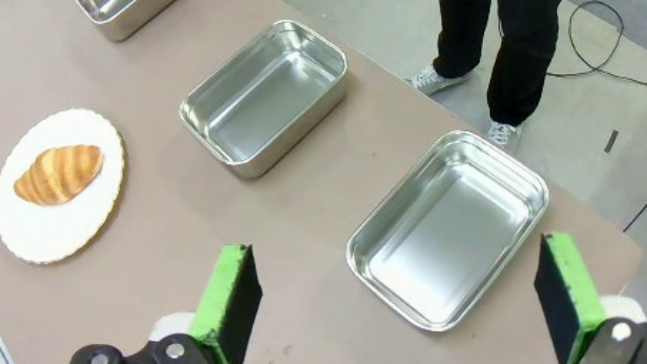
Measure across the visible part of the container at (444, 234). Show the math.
Real size ≈ 18.4 cm
Edge pixels: (387, 301), (508, 157)
Size in the image = √((508 - 387)² + (301 - 157)²) = 188 px
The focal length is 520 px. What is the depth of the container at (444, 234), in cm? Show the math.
Depth = focal length × real size / size in the image = 520 × 18.4 / 188 = 50.9 cm
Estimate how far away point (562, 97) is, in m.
1.614
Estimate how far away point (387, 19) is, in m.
1.909
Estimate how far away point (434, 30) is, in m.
1.853
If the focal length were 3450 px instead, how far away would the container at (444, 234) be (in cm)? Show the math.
Depth = focal length × real size / size in the image = 3450 × 18.4 / 188 = 337.7 cm
